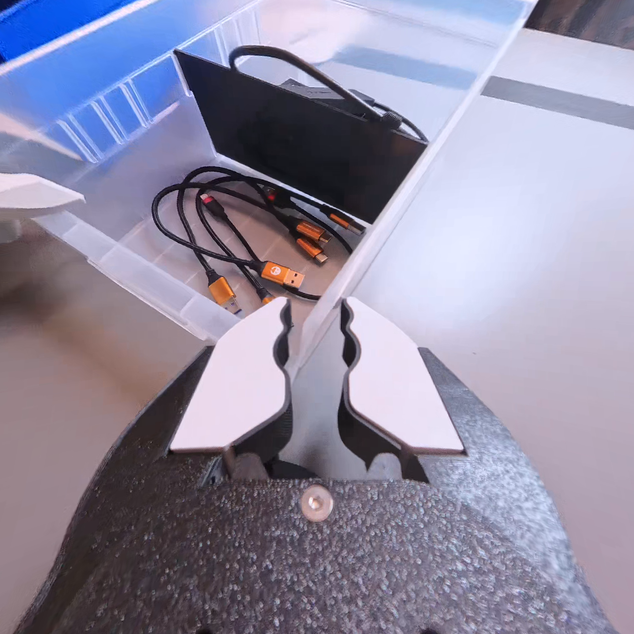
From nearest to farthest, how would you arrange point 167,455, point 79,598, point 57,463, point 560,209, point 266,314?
1. point 79,598
2. point 167,455
3. point 266,314
4. point 57,463
5. point 560,209

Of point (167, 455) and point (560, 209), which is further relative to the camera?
point (560, 209)

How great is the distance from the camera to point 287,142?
0.189 metres

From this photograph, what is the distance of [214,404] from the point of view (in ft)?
0.240

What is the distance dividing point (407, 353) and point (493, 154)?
290mm

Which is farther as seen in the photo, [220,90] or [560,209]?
[560,209]

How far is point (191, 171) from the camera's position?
243mm

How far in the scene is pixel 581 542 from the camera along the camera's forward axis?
144 millimetres

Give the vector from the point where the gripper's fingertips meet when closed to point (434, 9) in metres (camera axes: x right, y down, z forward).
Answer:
(0.147, -0.376, 0.189)

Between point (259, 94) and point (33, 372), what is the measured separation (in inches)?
9.21

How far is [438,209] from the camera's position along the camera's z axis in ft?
0.782

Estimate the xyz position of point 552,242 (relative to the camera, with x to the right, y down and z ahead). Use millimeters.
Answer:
(200, -63, 225)

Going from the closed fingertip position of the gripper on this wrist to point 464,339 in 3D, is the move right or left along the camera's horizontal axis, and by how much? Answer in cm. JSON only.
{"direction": "right", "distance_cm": 10.6}

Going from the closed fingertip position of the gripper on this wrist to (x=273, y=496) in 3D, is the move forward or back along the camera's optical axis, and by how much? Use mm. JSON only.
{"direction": "back", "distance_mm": 94}

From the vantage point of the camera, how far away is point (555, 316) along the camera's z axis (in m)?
0.198

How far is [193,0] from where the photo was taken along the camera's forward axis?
0.185 m

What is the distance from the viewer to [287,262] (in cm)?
21.4

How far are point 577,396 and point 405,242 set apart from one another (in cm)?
15.8

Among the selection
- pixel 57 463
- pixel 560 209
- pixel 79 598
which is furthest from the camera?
pixel 560 209

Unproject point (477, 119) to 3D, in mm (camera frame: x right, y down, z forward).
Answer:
(176, -216, 291)

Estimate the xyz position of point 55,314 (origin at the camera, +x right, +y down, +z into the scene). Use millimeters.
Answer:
(-189, -2, 192)

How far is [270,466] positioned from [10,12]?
393mm

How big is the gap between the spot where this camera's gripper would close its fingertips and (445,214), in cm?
16.8

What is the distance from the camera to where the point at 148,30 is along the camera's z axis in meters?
0.173

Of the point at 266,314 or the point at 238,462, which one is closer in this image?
the point at 238,462

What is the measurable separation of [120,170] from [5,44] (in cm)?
15.4

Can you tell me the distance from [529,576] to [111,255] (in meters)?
0.197
